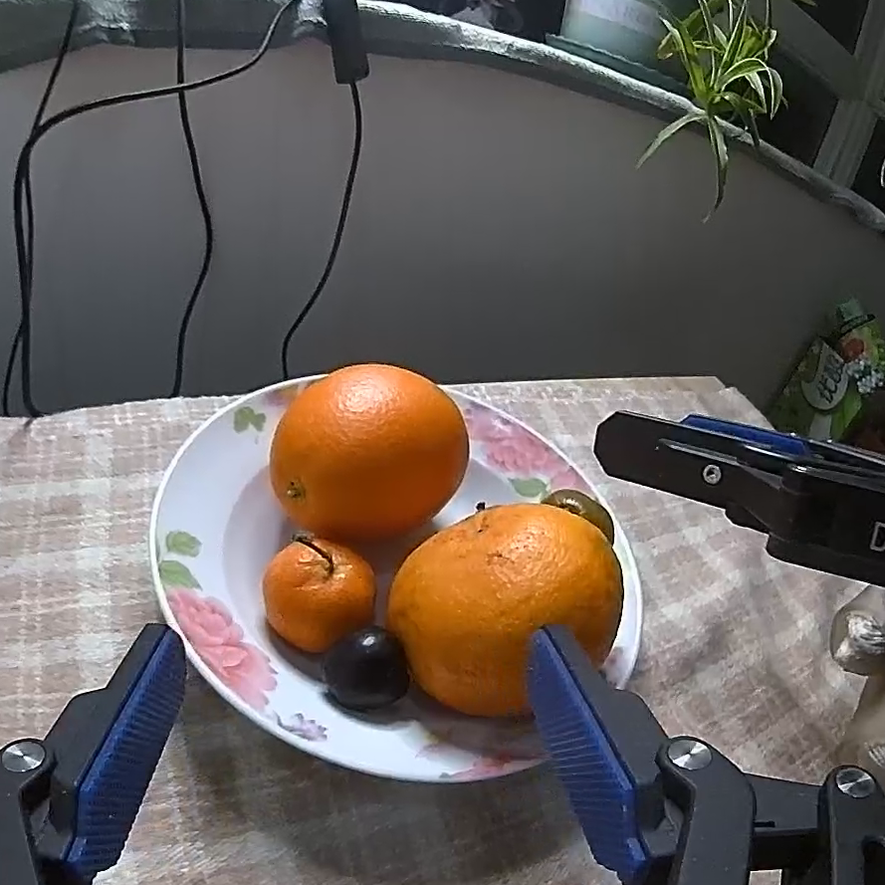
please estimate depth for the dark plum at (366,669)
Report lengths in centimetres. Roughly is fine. That's 17 centimetres.
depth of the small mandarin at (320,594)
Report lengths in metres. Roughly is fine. Around 0.18 metres.
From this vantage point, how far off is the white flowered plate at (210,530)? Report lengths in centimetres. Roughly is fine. Looks like 21 centimetres.
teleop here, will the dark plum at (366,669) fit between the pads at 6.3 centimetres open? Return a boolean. True
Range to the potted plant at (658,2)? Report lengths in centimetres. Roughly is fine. The depth is 35 centimetres.
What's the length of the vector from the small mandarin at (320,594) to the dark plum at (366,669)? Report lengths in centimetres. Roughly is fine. About 3 centimetres apart.
